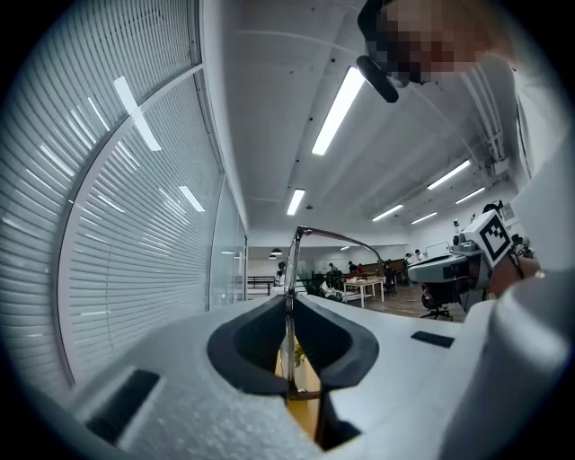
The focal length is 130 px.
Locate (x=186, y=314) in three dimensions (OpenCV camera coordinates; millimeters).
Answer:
(-626, 530, 648)

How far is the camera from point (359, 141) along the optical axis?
7.923 feet

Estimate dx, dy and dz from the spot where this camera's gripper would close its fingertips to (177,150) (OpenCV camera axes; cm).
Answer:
(-58.8, -47.0, 43.2)

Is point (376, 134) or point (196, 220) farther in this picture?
point (376, 134)

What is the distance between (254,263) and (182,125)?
18.674 ft

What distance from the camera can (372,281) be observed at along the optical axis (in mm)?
3887

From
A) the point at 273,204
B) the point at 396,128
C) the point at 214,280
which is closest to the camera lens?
the point at 214,280

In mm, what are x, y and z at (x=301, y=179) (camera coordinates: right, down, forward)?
(405, -1413, 3696)

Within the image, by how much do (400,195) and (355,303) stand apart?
4.266m

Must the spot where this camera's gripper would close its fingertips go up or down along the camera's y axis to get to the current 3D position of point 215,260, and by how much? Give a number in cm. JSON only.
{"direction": "down", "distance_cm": 27.0}

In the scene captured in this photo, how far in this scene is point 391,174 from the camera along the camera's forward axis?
10.625ft

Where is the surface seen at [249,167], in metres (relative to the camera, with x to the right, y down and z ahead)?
(-0.923, -1.507, 3.089)

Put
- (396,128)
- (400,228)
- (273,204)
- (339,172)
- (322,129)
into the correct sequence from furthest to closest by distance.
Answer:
(400,228)
(273,204)
(339,172)
(396,128)
(322,129)

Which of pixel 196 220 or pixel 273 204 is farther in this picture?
pixel 273 204

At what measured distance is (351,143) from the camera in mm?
2486

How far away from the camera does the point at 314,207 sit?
5200 millimetres

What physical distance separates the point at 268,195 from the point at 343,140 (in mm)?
2669

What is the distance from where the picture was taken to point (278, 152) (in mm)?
2697

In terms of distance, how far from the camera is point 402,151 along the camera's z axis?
2.432m

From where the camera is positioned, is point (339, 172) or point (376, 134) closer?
point (376, 134)

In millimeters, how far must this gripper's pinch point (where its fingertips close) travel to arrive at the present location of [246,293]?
4666

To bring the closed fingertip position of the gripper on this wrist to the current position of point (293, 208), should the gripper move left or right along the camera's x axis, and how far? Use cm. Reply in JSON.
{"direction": "right", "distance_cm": 15.9}

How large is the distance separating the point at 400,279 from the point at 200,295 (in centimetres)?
822.0

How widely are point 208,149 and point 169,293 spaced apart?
1.095m

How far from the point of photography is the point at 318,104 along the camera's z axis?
177.6cm

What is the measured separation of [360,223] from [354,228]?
410mm

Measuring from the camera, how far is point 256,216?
4.878 meters
